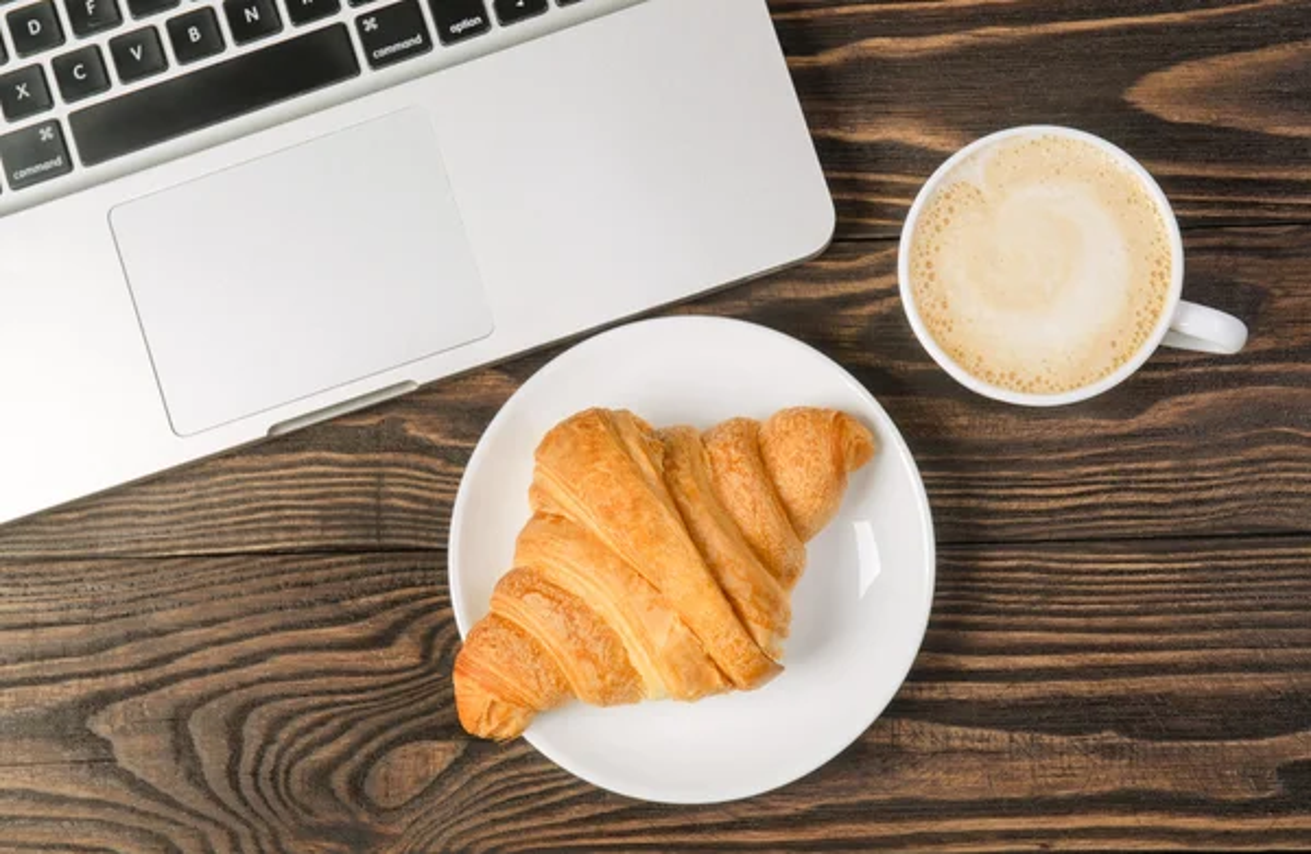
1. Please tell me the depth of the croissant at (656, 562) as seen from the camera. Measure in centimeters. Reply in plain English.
Looking through the camera, the croissant at (656, 562) is about 59.7 cm away.
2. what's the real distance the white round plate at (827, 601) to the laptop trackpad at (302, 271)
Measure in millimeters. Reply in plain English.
Measured in 3D, the distance from the white round plate at (827, 601) to the laptop trackpad at (302, 271) is 195 mm.
